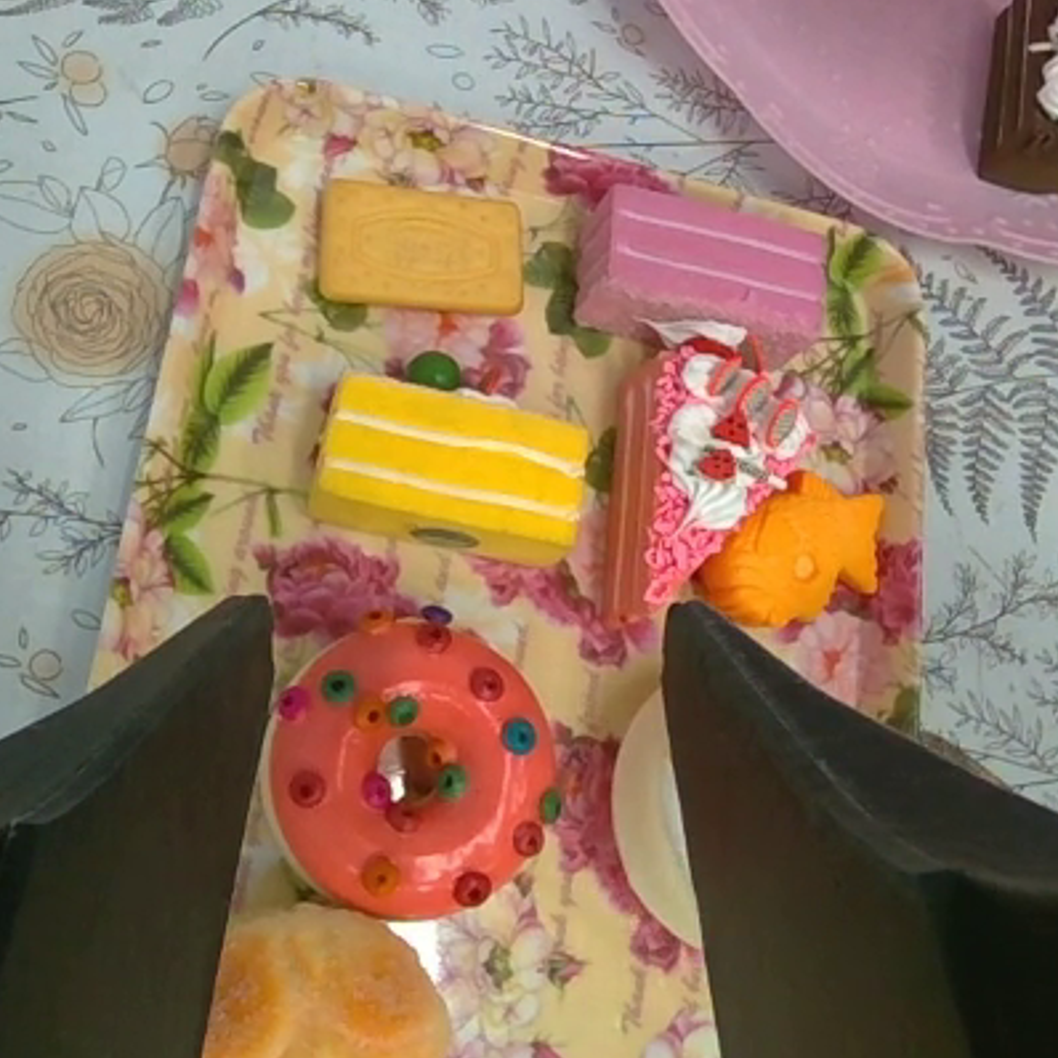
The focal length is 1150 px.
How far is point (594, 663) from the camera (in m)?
0.301
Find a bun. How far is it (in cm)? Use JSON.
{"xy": [325, 1027], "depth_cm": 23.0}
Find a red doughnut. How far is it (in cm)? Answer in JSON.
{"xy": [410, 766], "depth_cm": 25.7}
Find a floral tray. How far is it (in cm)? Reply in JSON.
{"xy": [219, 416], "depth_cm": 29.5}
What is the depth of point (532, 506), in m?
0.278
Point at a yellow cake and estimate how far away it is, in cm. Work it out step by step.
Position in the image: (450, 469)
Opposite edges: (320, 442), (586, 498)
Apparent span = sqrt((586 - 320)^2 + (498 - 442)^2) = 272 px
True span ≈ 6.6 cm
Distance from the camera = focal length * true span / apparent span = 1150 * 6.6 / 272 = 27.9 cm
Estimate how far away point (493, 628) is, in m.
0.296
